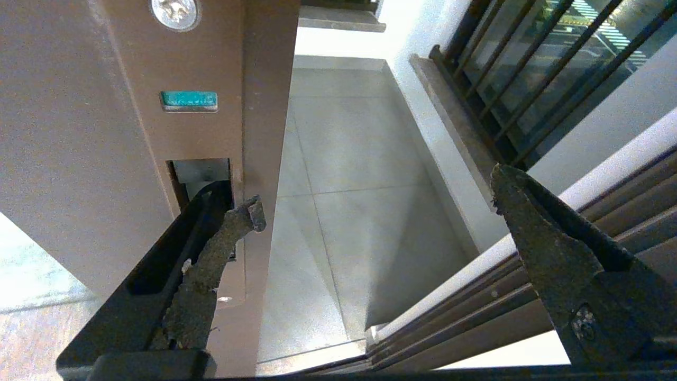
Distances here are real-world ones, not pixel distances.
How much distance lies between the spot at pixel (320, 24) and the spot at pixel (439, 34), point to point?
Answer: Roughly 0.55 meters.
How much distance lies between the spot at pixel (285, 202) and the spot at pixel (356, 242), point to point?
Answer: Roughly 0.32 meters.
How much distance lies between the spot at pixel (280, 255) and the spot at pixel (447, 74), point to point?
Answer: Roughly 1.08 meters.
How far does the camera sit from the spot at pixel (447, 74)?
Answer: 1.55 meters or so.
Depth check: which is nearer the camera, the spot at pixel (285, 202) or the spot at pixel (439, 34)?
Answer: Should be the spot at pixel (285, 202).
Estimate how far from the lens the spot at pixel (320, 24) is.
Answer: Its depth is about 1.55 meters.
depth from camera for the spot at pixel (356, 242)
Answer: About 1.36 meters from the camera.
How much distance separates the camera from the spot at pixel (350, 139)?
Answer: Maybe 1.60 meters.
